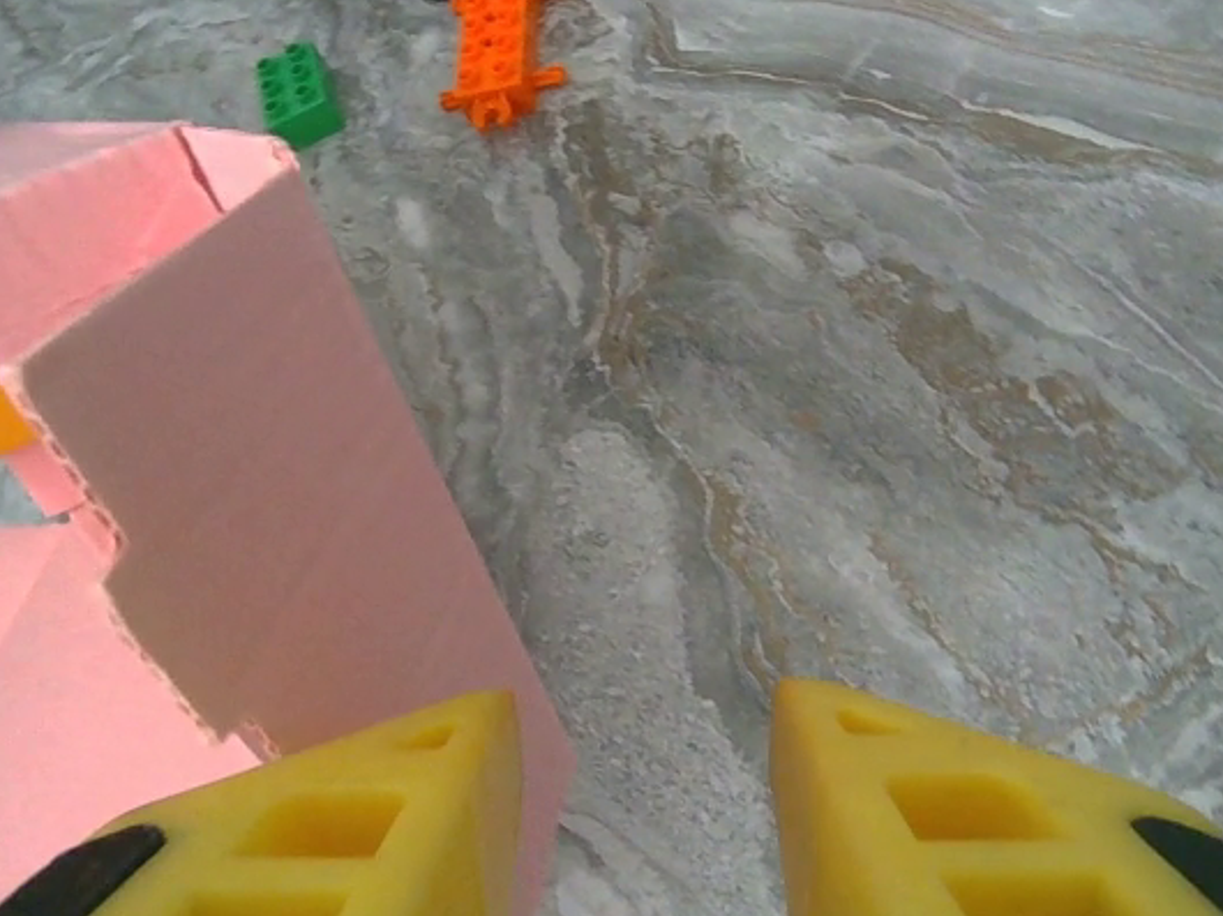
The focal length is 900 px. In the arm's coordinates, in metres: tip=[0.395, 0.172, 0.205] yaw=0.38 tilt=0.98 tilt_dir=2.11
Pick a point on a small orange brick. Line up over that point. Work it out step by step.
Small orange brick: pixel (499, 26)
Going straight down, the gripper lands at: (809, 832)
Gap right in the picture ≈ -0.098 m
Gap up in the picture ≈ 0.329 m
Picture right, in the arm's axes = (cos(yaw), sin(yaw)) = (cos(0.38), sin(0.38)) = (0.929, 0.371)
Picture up, in the arm's axes = (-sin(yaw), cos(yaw)) = (-0.371, 0.929)
Move = gap right · picture right + gap up · picture up = -0.098 · (0.929, 0.371) + 0.329 · (-0.371, 0.929) = (-0.213, 0.269) m
Goal = tip + move = (0.395, 0.172) + (-0.213, 0.269) = (0.182, 0.441) m
Length of the move = √((-0.213)² + 0.269²) = 0.343 m
Lined up before the move (within 0.02 m)? 0.343 ≥ 0.02, so no
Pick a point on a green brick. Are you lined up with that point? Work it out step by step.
Green brick: pixel (303, 91)
Going straight down, the gripper lands at: (809, 832)
Gap right in the picture ≈ -0.199 m
Gap up in the picture ≈ 0.319 m
Picture right, in the arm's axes = (cos(yaw), sin(yaw)) = (cos(0.38), sin(0.38)) = (0.929, 0.371)
Picture up, in the arm's axes = (-sin(yaw), cos(yaw)) = (-0.371, 0.929)
Move = gap right · picture right + gap up · picture up = -0.199 · (0.929, 0.371) + 0.319 · (-0.371, 0.929) = (-0.303, 0.223) m
Goal = tip + move = (0.395, 0.172) + (-0.303, 0.223) = (0.092, 0.395) m
Length of the move = √((-0.303)² + 0.223²) = 0.376 m
Lined up (within 0.02 m)? 0.376 ≥ 0.02, so no
